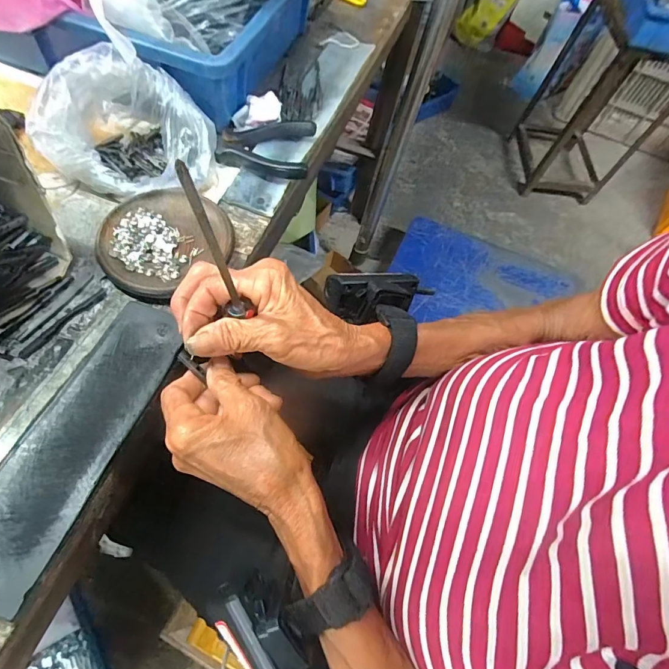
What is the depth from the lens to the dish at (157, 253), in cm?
33.9
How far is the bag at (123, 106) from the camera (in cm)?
35.5
